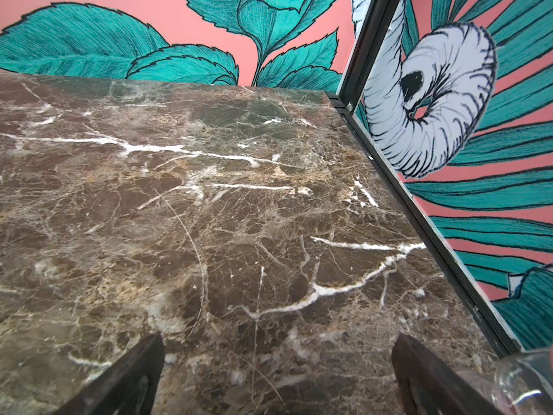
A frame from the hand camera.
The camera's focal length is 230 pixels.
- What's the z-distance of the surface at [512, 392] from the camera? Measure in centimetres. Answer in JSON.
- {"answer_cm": 9.8}
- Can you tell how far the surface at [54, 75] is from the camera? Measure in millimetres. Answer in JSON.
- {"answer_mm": 309}
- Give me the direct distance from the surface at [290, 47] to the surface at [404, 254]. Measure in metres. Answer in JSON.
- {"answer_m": 0.349}
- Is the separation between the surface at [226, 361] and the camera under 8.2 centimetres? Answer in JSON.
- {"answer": false}
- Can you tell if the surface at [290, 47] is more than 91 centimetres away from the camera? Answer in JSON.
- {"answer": false}
